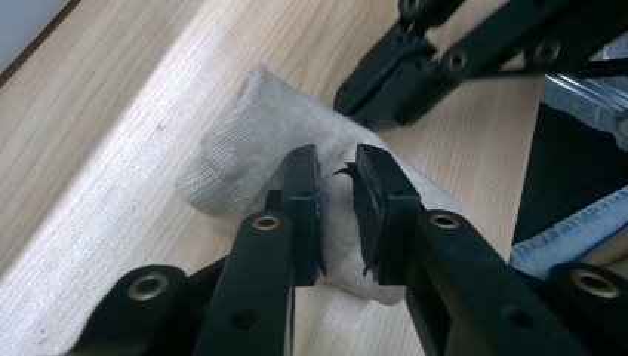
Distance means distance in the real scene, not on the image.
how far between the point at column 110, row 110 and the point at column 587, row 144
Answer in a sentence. My estimate is 13.1 inches.
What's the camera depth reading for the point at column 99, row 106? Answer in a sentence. I'd estimate 5.1 inches.
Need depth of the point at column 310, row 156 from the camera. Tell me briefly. Close to 3.3 inches.
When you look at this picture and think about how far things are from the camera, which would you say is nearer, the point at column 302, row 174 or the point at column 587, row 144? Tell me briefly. Looks like the point at column 302, row 174.
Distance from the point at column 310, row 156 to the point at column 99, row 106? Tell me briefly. Estimated: 4.0 inches.
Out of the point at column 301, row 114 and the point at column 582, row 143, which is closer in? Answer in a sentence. That's the point at column 301, row 114.
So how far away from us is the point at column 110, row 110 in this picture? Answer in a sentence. Its depth is about 5.1 inches.
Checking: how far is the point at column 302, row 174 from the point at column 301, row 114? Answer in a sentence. I'd say 0.8 inches.
